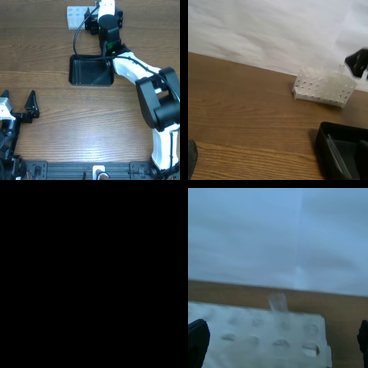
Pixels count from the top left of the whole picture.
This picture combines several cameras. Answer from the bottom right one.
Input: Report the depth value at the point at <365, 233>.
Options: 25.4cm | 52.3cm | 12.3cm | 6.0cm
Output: 25.4cm
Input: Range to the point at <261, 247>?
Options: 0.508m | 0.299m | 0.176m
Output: 0.299m
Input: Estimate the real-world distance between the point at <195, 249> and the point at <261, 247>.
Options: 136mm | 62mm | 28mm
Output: 136mm
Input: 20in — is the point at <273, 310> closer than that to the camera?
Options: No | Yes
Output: Yes
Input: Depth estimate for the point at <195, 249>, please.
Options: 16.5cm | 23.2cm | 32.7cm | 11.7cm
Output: 32.7cm
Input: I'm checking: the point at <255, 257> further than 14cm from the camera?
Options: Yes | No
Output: Yes
